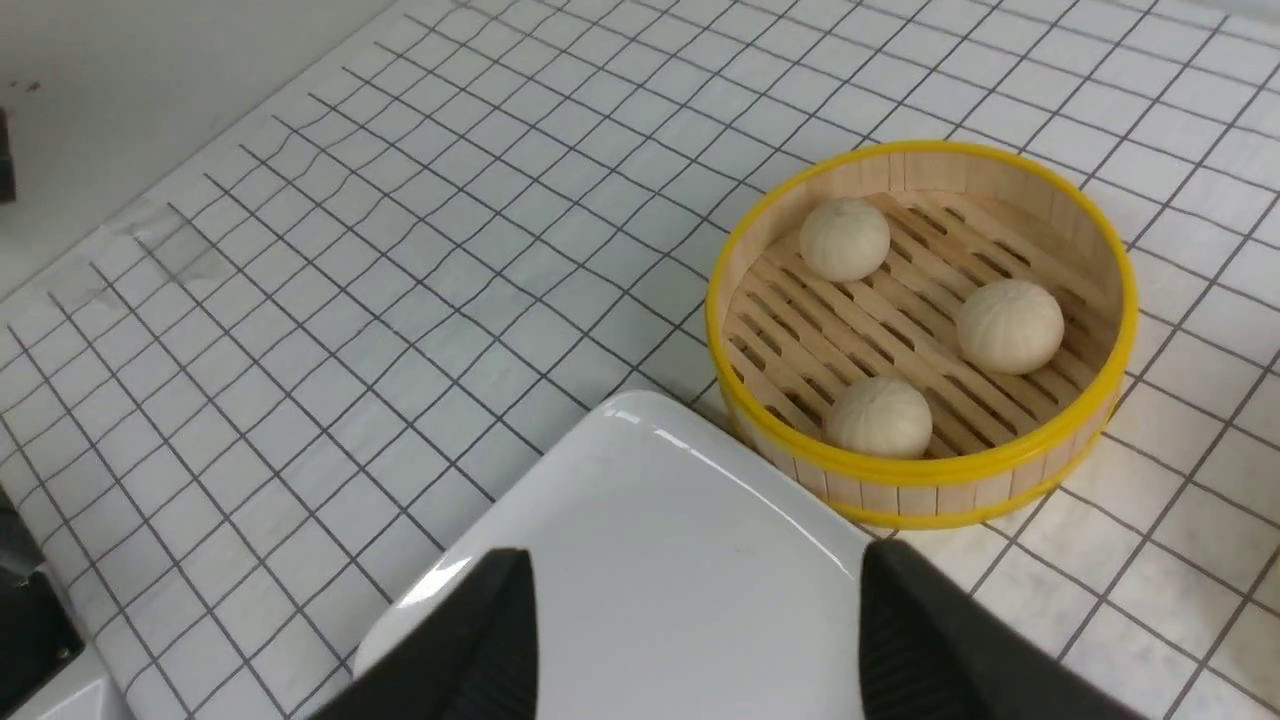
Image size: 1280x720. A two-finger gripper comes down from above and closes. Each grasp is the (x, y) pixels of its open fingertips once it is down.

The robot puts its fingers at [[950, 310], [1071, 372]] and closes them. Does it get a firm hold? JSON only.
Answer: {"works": true}

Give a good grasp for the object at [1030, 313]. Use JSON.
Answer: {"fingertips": [[936, 339], [1082, 341]]}

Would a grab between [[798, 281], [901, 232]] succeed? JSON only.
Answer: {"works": true}

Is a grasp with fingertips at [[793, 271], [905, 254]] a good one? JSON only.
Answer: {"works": true}

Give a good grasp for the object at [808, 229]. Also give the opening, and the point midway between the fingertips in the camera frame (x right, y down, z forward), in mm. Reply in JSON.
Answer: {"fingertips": [[788, 282], [905, 224]], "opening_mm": 78, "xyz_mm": [113, -74, 546]}

